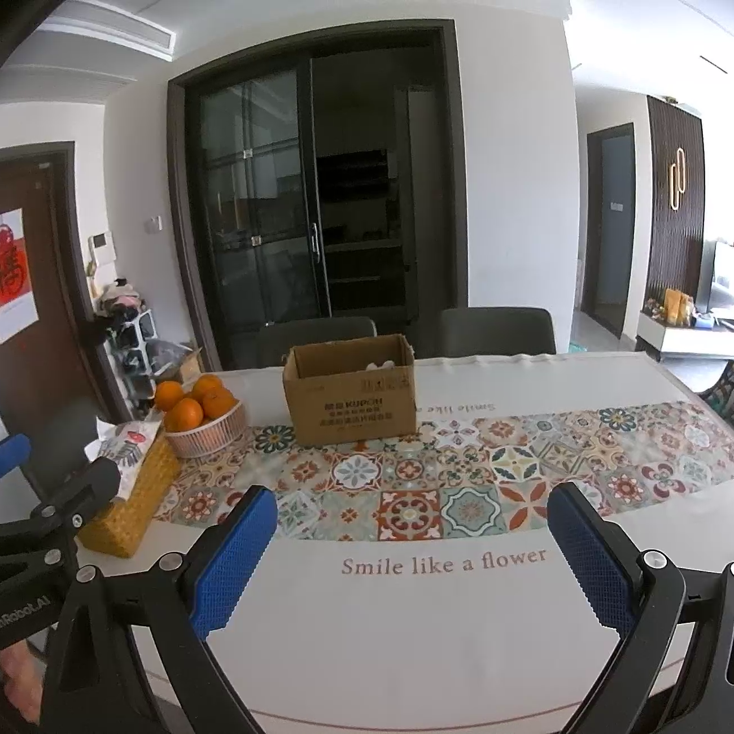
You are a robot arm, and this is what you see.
In terms of width, is the brown cardboard box at pixel (337, 401) larger than 55cm? Return a boolean.
=> False
Express, in the camera's frame, the shift needed to bring the brown cardboard box at pixel (337, 401) to the location of the white basket at pixel (212, 437): left/right, up/down, forward/back. Roughly is fine.
=> Left 27cm, then down 8cm, then forward 1cm
